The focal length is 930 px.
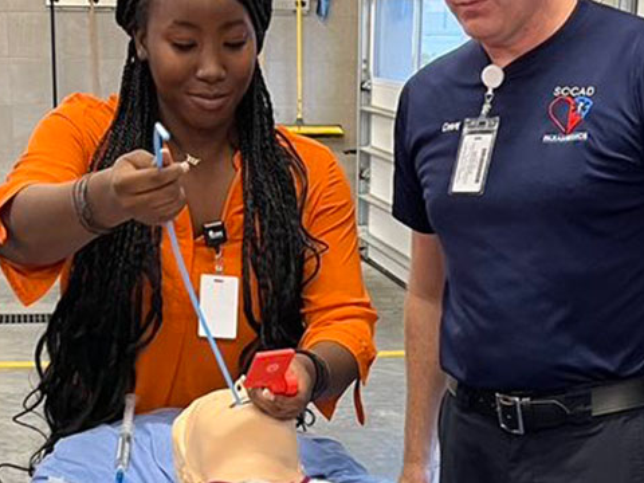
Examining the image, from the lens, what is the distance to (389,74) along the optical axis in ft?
20.7

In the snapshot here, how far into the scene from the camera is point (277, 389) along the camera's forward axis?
1.30 m

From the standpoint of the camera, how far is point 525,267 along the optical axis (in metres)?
1.52

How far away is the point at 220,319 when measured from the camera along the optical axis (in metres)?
1.44

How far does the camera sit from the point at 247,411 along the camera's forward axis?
1.29 m

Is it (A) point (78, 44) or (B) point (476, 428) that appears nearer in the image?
(B) point (476, 428)

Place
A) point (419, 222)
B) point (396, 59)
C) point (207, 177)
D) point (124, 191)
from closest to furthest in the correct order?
point (124, 191) < point (207, 177) < point (419, 222) < point (396, 59)

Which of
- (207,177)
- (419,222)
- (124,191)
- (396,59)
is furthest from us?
(396,59)

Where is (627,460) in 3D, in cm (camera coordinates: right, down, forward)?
(49, 35, 151)

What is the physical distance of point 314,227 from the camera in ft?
5.00

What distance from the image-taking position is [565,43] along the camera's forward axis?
1.52 m

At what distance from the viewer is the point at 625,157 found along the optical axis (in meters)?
1.42

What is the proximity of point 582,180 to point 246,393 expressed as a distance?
0.62m

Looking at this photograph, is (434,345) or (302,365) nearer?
(302,365)

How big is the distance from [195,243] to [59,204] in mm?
253

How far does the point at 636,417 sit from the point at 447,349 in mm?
347

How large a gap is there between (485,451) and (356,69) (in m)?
5.48

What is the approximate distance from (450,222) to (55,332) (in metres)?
0.68

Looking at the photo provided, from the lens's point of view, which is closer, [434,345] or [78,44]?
[434,345]

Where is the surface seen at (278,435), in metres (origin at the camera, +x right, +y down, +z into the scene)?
(-0.06, 0.27, 1.29)

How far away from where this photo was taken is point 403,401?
163 inches

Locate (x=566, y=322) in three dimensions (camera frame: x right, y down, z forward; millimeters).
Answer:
(394, 130, 1502)

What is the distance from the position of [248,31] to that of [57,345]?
59 cm
